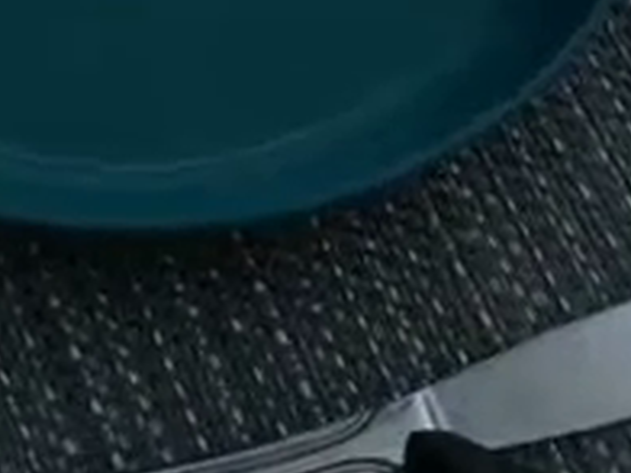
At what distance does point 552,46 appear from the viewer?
0.20 metres

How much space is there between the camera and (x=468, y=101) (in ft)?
0.67

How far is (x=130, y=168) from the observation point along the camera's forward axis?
0.643 ft

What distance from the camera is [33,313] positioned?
0.19 meters

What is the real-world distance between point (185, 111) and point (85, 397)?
0.06 metres

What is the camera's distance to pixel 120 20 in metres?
0.21

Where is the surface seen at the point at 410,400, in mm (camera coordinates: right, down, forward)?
(16, 30, 197)

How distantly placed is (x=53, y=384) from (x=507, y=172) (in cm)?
9.9

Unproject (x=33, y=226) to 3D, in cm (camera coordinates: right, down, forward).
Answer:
(-4.6, -0.2, 16.9)

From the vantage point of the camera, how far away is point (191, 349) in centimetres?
19.6

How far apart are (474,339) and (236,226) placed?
0.06 meters

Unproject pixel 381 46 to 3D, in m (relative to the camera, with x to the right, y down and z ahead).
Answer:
(0.011, -0.037, 0.216)

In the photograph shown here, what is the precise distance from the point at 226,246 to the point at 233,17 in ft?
0.15

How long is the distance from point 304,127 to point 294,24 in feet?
0.07

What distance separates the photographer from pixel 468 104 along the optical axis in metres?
0.20

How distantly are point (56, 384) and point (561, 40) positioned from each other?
0.11 meters

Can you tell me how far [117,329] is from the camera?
0.637 feet

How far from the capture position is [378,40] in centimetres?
21.6
